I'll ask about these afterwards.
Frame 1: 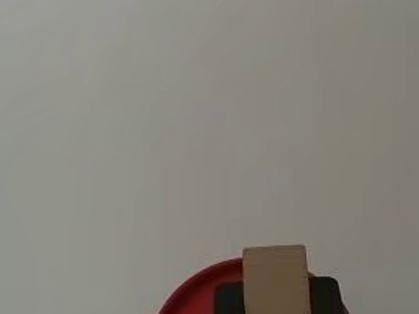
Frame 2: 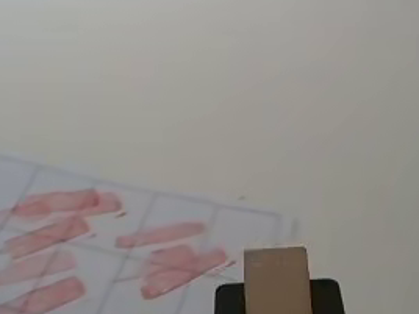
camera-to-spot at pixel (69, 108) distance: 36.2 centimetres.
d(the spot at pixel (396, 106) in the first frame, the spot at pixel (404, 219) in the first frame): 5.0 centimetres.
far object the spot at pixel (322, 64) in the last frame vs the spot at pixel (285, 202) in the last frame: The spot at pixel (322, 64) in the last frame.
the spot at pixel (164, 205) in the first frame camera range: 22.2 centimetres.
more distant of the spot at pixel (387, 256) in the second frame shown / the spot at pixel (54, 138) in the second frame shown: The spot at pixel (54, 138) in the second frame shown.
